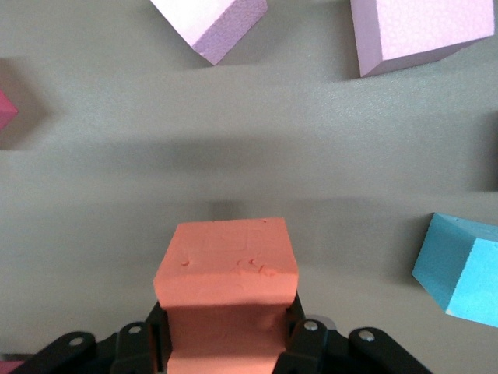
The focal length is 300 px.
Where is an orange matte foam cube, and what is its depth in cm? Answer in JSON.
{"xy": [226, 282], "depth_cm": 12.5}
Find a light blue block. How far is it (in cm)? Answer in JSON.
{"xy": [455, 268], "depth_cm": 20.6}
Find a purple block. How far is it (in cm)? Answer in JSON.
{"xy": [401, 34], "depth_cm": 17.2}
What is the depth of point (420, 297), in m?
0.27
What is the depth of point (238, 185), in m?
0.27
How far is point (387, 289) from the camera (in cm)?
26.8
